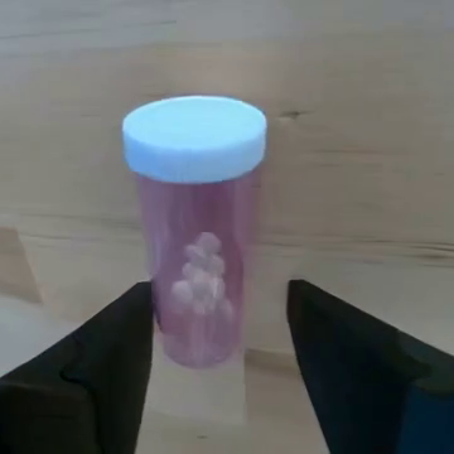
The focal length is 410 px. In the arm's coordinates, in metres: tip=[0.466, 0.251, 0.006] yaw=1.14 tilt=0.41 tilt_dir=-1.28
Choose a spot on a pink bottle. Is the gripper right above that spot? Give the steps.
Pink bottle: at (194, 233)
Where the gripper would land: (229, 297)
Offset right in the image ≈ -0.007 m
Offset up in the image ≈ 0.027 m
Image right, in the arm's axes = (cos(yaw), sin(yaw)) = (cos(1.14), sin(1.14)) = (0.418, 0.909)
Image up, in the arm's axes = (-sin(yaw), cos(yaw)) = (-0.909, 0.418)
Move = offset right × image right + offset up × image up = -0.007 × (0.418, 0.909) + 0.027 × (-0.909, 0.418) = (-0.027, 0.005) m
Goal = tip + move = (0.466, 0.251) + (-0.027, 0.005) = (0.439, 0.256) m
Length of the move = √((-0.027)² + 0.005²) = 0.027 m
Lined up (within 0.02 m)? 0.027 ≥ 0.02, so no
